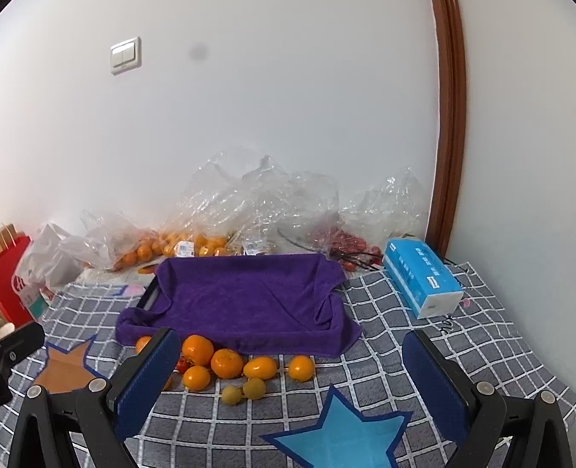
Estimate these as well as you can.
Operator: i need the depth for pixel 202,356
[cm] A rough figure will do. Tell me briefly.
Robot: Maybe 30 cm.
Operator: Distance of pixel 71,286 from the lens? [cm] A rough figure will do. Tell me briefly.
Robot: 45 cm, roughly.
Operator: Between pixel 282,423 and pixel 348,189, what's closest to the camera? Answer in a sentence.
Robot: Pixel 282,423 is the nearer one.
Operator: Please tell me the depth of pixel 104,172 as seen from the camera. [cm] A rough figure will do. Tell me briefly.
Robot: Maybe 57 cm.
